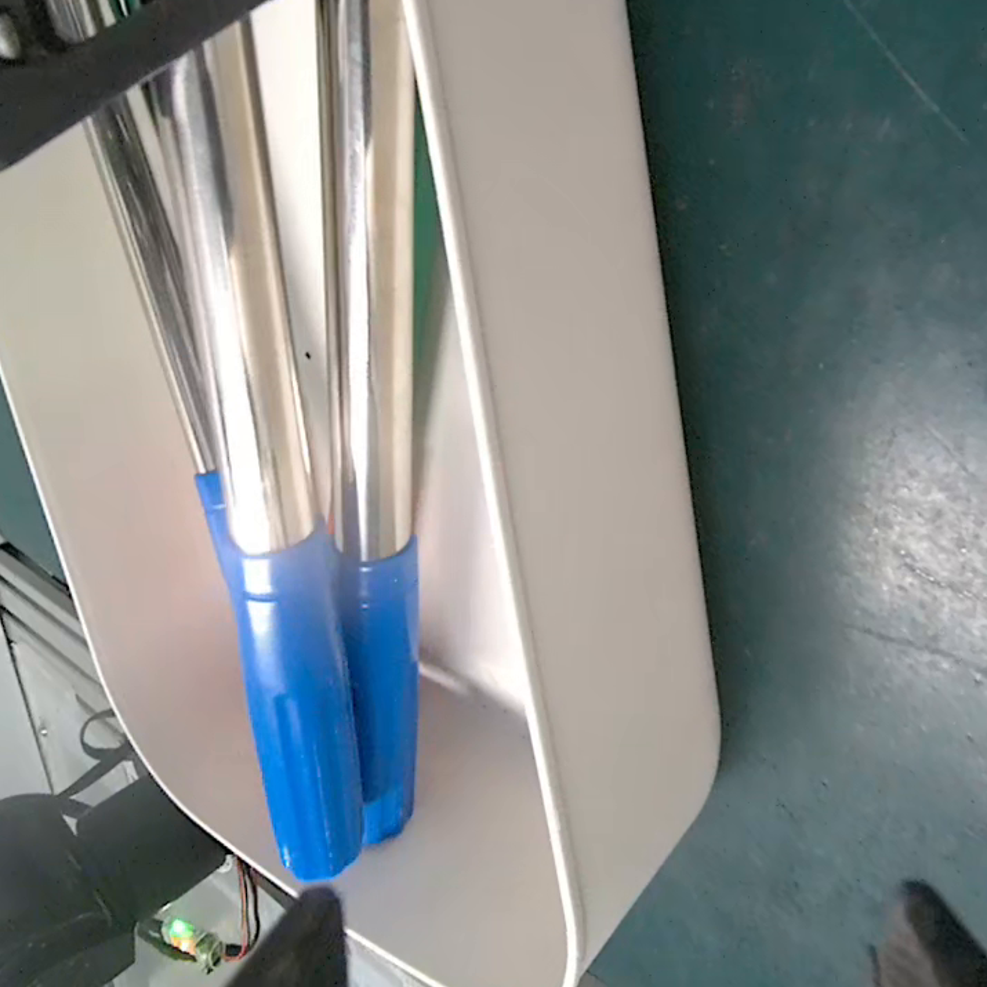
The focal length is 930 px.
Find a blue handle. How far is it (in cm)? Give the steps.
Position in the image: (279, 587)
Opposite edges: (244, 681), (344, 659)
Span in the image = √((344 - 244)² + (681 - 659)²) = 102 px
Physical span ≈ 2.8 cm
Depth = focal length · physical span / span in the image = 930 · 2.8 / 102 = 25.5 cm
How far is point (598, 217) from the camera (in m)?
0.200
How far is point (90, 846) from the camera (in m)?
0.450
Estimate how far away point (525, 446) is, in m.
0.183
